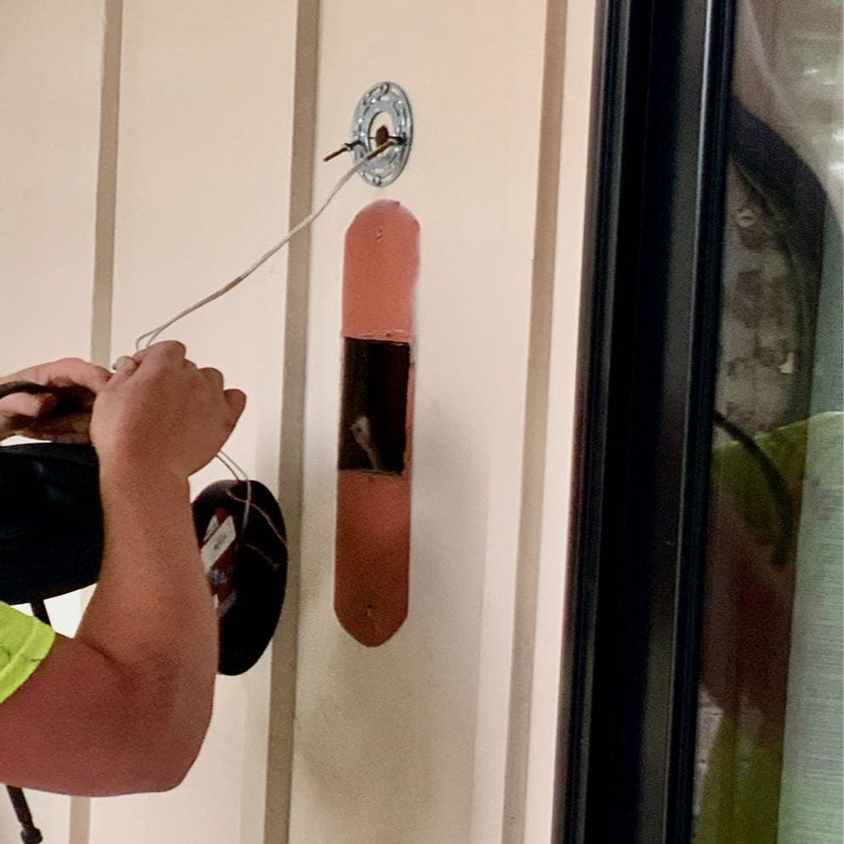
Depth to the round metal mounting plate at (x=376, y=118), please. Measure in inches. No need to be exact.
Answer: 60 inches
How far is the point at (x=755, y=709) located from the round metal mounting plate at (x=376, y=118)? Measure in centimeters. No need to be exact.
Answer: 69 centimeters
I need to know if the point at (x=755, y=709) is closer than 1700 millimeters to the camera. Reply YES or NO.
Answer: YES
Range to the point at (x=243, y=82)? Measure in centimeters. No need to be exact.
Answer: 168 centimeters
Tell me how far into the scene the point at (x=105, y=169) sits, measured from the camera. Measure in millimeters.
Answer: 1933 millimeters
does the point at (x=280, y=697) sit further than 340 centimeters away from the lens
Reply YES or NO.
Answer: NO
